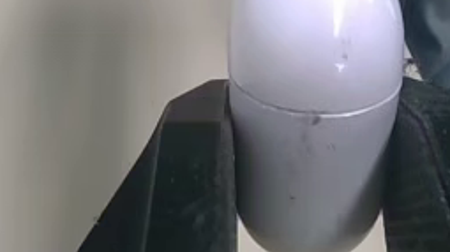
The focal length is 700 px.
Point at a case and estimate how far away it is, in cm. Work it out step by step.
Position in the image: (315, 64)
Endpoints: (228, 67), (403, 67)
Size in pixels = 403 − 228 = 175 px
Actual size ≈ 2.0 cm
Depth = focal length × actual size / size in pixels = 700 × 2.0 / 175 = 8.0 cm
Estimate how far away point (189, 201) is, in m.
0.068
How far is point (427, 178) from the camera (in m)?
0.070
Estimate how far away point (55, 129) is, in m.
0.239
